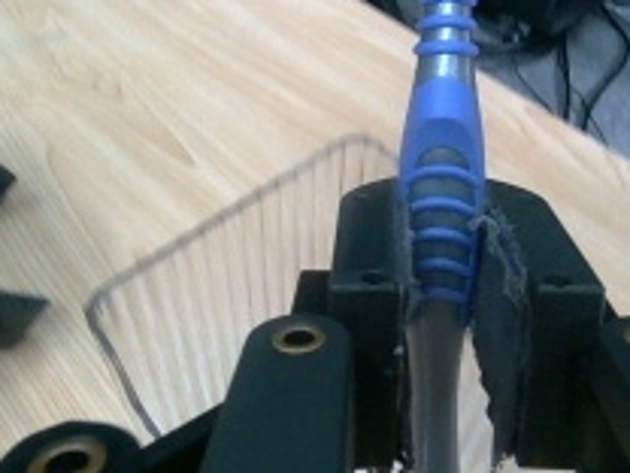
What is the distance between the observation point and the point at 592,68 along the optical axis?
5.179 ft

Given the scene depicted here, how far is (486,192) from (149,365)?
112 millimetres

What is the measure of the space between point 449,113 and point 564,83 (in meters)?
1.570

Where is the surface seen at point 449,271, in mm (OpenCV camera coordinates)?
(21, 5, 98)

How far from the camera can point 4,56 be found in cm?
40.8

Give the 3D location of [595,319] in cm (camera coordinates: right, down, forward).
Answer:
(3.2, 1.0, 7.3)

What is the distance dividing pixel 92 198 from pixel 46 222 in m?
0.024

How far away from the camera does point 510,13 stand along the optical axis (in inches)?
60.32

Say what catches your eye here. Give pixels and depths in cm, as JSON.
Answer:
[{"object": "blue-handled screwdriver", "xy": [437, 171], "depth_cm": 10.1}, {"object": "container", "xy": [231, 256], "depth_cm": 18.2}]

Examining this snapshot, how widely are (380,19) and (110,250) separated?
26.3 cm

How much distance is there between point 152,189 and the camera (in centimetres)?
33.7

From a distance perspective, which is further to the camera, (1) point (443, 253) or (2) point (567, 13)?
(2) point (567, 13)

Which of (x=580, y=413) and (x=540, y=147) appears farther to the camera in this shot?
(x=540, y=147)

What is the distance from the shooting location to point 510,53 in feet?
5.233

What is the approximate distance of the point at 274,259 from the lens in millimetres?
195

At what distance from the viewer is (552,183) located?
0.352 m

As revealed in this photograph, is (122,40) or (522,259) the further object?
(122,40)

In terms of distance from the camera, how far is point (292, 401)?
6.4 centimetres
